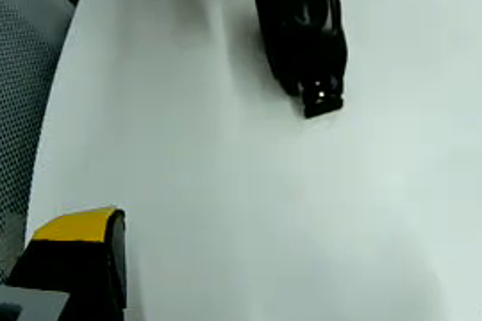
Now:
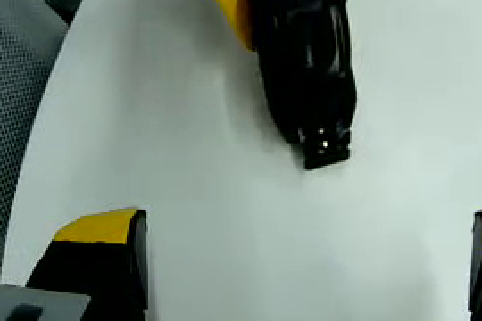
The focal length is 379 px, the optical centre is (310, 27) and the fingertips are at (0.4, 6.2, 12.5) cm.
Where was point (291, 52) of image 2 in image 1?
[289, 12]
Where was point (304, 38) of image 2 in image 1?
out of view
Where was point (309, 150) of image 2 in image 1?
[308, 100]
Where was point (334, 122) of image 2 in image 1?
[328, 74]
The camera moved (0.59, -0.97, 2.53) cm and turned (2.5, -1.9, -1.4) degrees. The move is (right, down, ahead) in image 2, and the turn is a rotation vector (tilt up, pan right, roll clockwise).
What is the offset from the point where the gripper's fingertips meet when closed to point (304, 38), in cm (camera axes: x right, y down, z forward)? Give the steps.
In image 1: out of view, so can't triangulate
Estimated depth ≈ 17.7 cm
Right of the camera = (x - centre x) * depth / focal length = (304 - 310) * 17.7 / 379 = -0.3 cm
Down from the camera = (y - centre y) * depth / focal length = (38 - 27) * 17.7 / 379 = 0.5 cm
From the fingertips = (right, down, depth) - fingertips = (-0.3, 0.5, 17.7) - (0.4, 6.2, 12.5) = (-0.7, -5.7, 5.2) cm
Between the fingers? no
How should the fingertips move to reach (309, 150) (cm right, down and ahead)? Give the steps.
In image 1: (308, 100)
Lens distortion: too large to triangulate
Estimated depth ≈ 18.6 cm
Right of the camera ≈ 0.0 cm
Down from the camera ≈ 6.3 cm
From the fingertips = (right, down, depth) - fingertips = (0.0, 6.3, 18.6) - (0.4, 6.2, 12.5) = (-0.4, 0.1, 6.1) cm
Between the fingers? no
